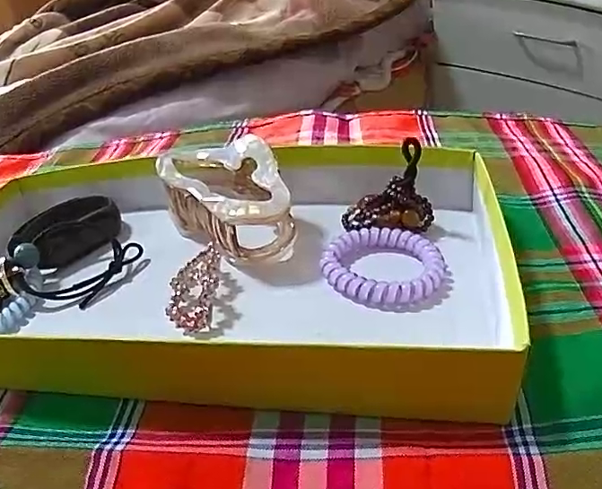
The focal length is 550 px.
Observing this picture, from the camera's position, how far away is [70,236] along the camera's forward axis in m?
0.273

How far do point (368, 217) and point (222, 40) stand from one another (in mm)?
532

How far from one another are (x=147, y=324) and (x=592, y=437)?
0.179 meters

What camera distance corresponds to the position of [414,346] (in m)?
0.156

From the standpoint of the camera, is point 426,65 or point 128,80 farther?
point 426,65

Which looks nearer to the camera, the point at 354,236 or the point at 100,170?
the point at 354,236

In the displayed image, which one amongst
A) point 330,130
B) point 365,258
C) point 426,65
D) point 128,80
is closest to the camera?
point 365,258

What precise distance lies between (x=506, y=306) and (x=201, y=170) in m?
0.164

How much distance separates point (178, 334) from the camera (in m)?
0.219

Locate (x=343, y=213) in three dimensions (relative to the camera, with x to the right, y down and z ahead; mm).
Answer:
(22, -17, 289)

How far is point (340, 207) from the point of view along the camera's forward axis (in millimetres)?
293

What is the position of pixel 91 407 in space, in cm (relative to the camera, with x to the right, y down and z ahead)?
(-7.9, 5.9, 18.9)

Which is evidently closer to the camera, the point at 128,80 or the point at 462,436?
the point at 462,436

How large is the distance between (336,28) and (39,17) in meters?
0.955

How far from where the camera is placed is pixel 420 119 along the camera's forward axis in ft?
1.297

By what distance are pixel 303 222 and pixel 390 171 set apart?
0.053 m

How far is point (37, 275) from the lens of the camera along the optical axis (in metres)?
0.257

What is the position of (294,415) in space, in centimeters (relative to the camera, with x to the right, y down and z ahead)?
(-0.2, 5.8, 18.0)

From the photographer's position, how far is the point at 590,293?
223 mm

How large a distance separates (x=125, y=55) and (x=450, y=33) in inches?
20.48

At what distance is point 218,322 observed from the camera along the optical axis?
22.2cm

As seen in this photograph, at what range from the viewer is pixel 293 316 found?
8.72 inches

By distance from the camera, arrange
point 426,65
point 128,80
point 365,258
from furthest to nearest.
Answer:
point 426,65, point 128,80, point 365,258
